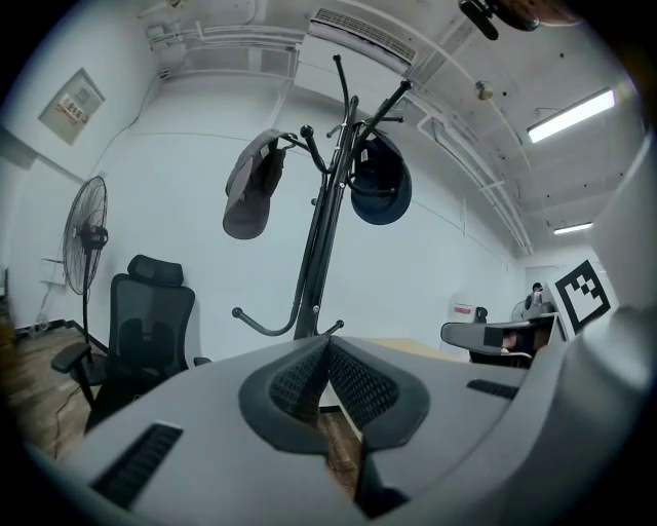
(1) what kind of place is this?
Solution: it looks like an office or workshop room with white walls and exposed pipes on the ceiling.
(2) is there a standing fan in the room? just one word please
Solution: yes
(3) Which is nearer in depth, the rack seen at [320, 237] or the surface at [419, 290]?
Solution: The rack seen at [320, 237].
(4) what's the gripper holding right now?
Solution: nothing, it looks empty
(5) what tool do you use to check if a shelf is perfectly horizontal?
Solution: a spirit level
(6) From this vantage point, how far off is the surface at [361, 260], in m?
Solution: 1.27m.
